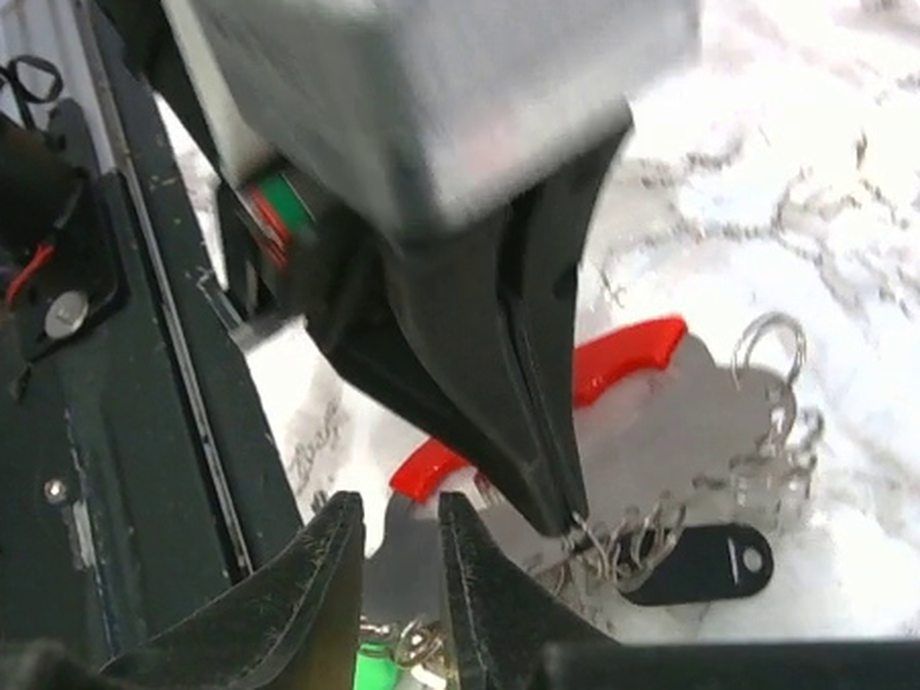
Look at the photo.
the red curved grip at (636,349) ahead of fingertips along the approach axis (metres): 0.086
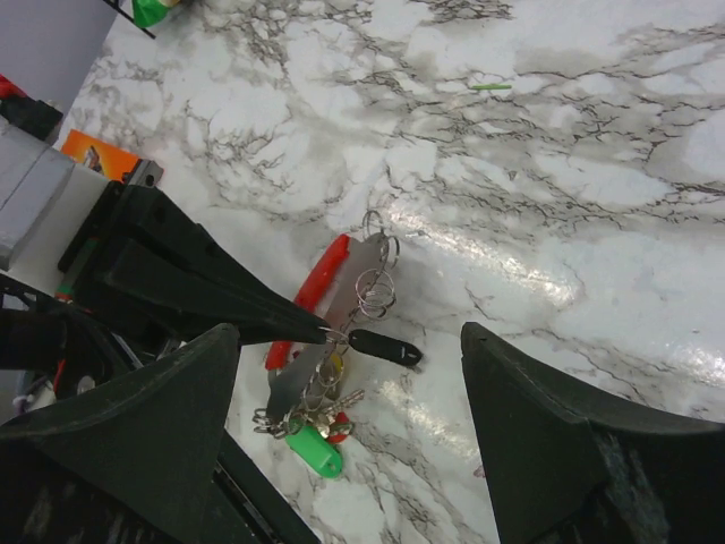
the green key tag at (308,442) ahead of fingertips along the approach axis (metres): 0.024
